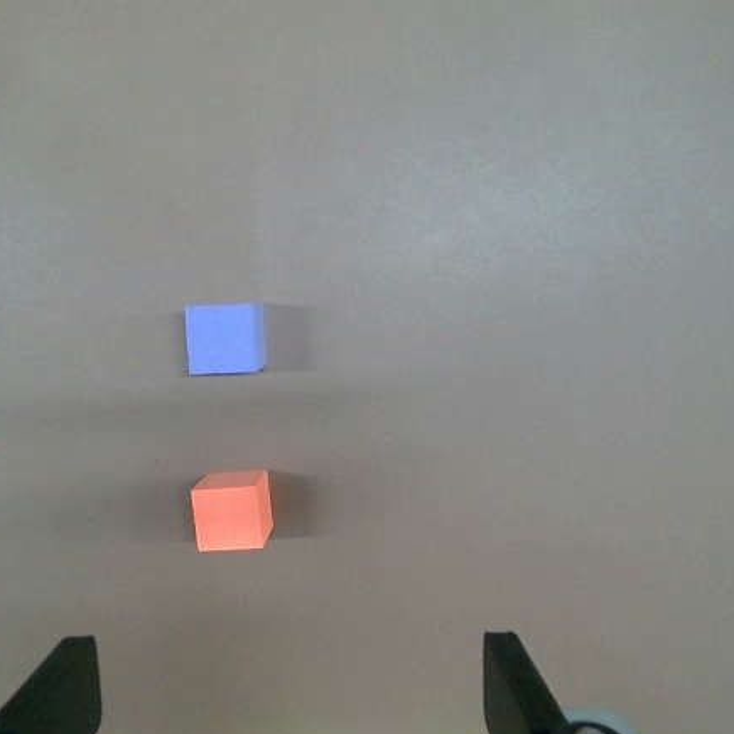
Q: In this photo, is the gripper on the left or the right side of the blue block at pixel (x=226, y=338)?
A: right
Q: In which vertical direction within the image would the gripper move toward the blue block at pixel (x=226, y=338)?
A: up
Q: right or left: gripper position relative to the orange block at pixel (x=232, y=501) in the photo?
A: right
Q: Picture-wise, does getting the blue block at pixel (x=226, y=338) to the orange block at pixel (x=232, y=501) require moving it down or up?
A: down
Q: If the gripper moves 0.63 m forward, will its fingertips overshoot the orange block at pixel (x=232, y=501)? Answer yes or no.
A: yes
